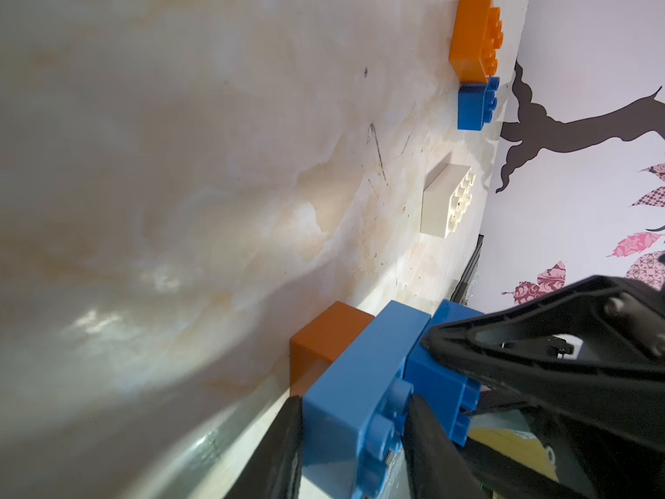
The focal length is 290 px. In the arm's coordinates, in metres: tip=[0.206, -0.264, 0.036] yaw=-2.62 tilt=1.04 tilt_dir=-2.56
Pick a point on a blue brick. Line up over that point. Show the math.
Blue brick: pixel (350, 392)
Spot straight below the gripper: (301, 386)
Offset right in the image ≈ -0.007 m, after correcting for the viewing angle (in raw pixels, the point is right of the landing spot)
Offset up in the image ≈ 0.018 m, after correcting for the viewing angle (in raw pixels, the point is below the landing spot)
Image right, in the arm's axes = (cos(yaw), sin(yaw)) = (cos(-2.62), sin(-2.62)) = (-0.867, -0.498)
Image up, in the arm's axes = (-sin(yaw), cos(yaw)) = (0.498, -0.867)
Move = offset right × image right + offset up × image up = -0.007 × (-0.867, -0.498) + 0.018 × (0.498, -0.867) = (0.015, -0.012) m
Target = tip + move = (0.206, -0.264) + (0.015, -0.012) = (0.221, -0.276) m
Distance to move = √(0.015² + (-0.012)²) = 0.019 m
Lined up before moving (within 0.02 m)? 0.019 < 0.02, so yes
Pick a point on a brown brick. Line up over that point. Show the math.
Brown brick: pixel (328, 342)
Spot straight below the gripper: (301, 386)
Offset right in the image ≈ 0.007 m
Offset up in the image ≈ 0.017 m
Image right, in the arm's axes = (cos(yaw), sin(yaw)) = (cos(-2.62), sin(-2.62)) = (-0.867, -0.498)
Image up, in the arm's axes = (-sin(yaw), cos(yaw)) = (0.498, -0.867)
Move = offset right × image right + offset up × image up = 0.007 × (-0.867, -0.498) + 0.017 × (0.498, -0.867) = (0.002, -0.018) m
Target = tip + move = (0.206, -0.264) + (0.002, -0.018) = (0.208, -0.282) m
Distance to move = √(0.002² + (-0.018)²) = 0.018 m
Lined up before moving (within 0.02 m)? 0.018 < 0.02, so yes
